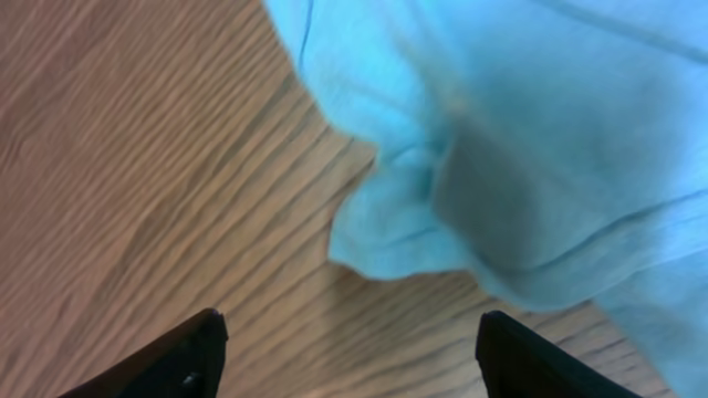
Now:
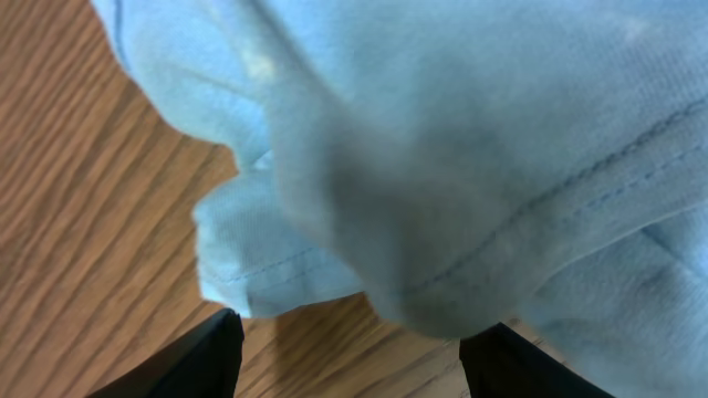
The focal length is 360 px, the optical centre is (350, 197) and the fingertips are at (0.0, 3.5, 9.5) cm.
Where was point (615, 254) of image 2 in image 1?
[688, 262]
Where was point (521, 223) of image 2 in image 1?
[616, 232]
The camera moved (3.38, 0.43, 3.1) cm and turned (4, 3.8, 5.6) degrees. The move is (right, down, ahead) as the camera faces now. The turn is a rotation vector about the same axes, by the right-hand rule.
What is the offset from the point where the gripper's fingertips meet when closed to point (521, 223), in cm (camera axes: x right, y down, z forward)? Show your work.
In image 1: (616, 232)
Lens distortion: small
With the camera's turn undone = (616, 232) rotated by (-4, -3.8, -5.6) degrees = (586, 231)
Parallax in x = 586 - 521 = 65 px
Pixels from centre = 586 - 350 = 236 px
Depth = (focal length * move right - pixels from centre * move ahead) / parallax = (360 * 3.38 - 236 * 3.1) / 65 = (1216.8 - 731.6) / 65 = 485.2 / 65 = 7.5 cm
Right of the camera = (x - centre x) * depth / focal length = (521 - 350) * 7.5 / 360 = 3.6 cm
Down from the camera = (y - centre y) * depth / focal length = (223 - 197) * 7.5 / 360 = 0.5 cm
From the fingertips = (right, down, depth) - fingertips = (3.6, 0.5, 7.5) - (0.0, 3.5, 9.5) = (3.6, -3.0, -2.0) cm
Between the fingers? no
